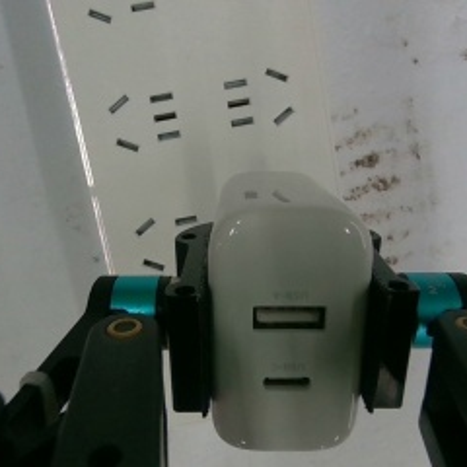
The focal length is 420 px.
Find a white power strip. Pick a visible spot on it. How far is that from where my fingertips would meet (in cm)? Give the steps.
Where the fingertips would meet: at (262, 257), depth: about 11.2 cm
White power strip: at (193, 76), depth: about 14.1 cm
Forward = object depth - fingertip depth = 14.1 - 11.2 = 2.9 cm
Right of the fingertips: about -2.1 cm
Down from the fingertips: about -5.9 cm
Distance = sqrt(forward^2 + right^2 + down^2) = sqrt(2.9^2 + (-2.1)^2 + (-5.9)^2) = 6.9 cm
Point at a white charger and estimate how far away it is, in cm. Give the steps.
Pixel: (290, 246)
Edges: (213, 307), (363, 316)
Size in pixels = sqrt((363 - 213)^2 + (316 - 307)^2) = 150 px
Real size: about 2.8 cm
Depth = focal length * real size / size in pixels = 420 * 2.8 / 150 = 7.8 cm
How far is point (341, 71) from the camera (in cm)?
17.2
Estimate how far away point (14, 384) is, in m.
0.18
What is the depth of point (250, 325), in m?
0.08
